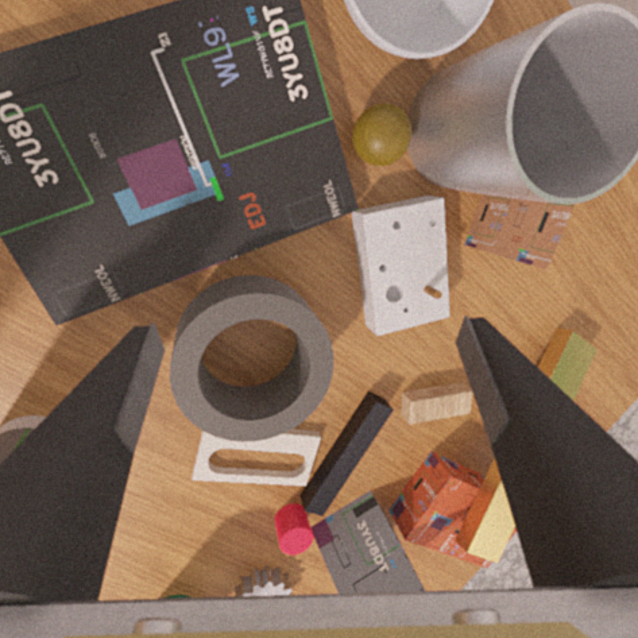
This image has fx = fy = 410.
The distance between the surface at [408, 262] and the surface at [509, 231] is 7.5 cm.
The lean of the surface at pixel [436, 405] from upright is 89 deg.
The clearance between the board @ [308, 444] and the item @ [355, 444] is 0.5 cm.
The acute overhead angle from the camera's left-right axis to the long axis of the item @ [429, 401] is 1 deg.
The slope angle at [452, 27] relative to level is 66 deg.
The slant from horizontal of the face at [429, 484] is 90 deg.
